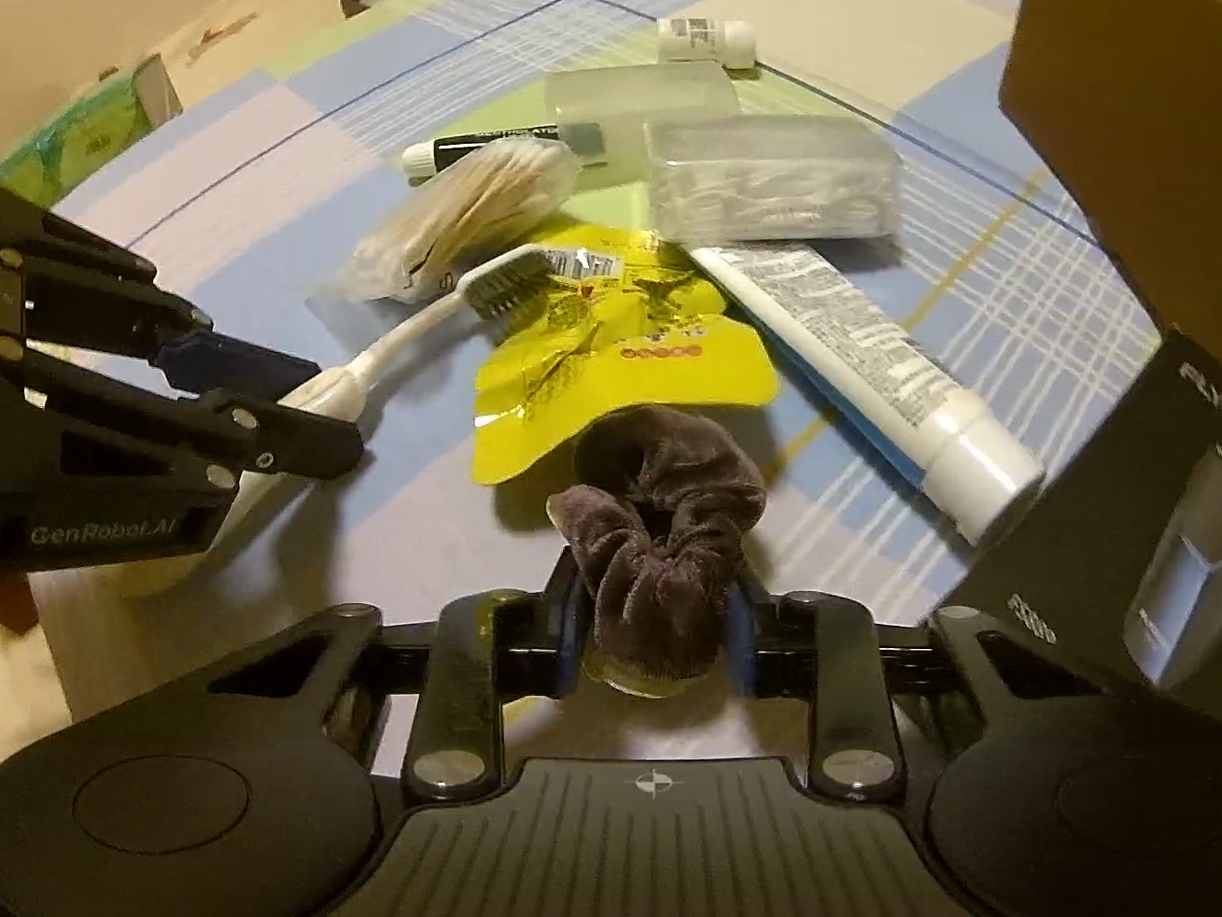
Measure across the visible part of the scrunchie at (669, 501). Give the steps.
True span ≈ 5.5 cm
Opposite edges: (605, 681), (683, 411)
Span in the image = √((683 − 605)² + (681 − 411)²) = 281 px
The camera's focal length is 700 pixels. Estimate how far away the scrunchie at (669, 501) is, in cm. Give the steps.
Distance = focal length × true span / span in the image = 700 × 5.5 / 281 = 13.7 cm
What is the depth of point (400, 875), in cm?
4.2
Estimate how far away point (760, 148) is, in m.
0.230
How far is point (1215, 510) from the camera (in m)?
0.123
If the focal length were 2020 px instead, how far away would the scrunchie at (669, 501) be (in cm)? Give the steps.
Distance = focal length × true span / span in the image = 2020 × 5.5 / 281 = 39.5 cm
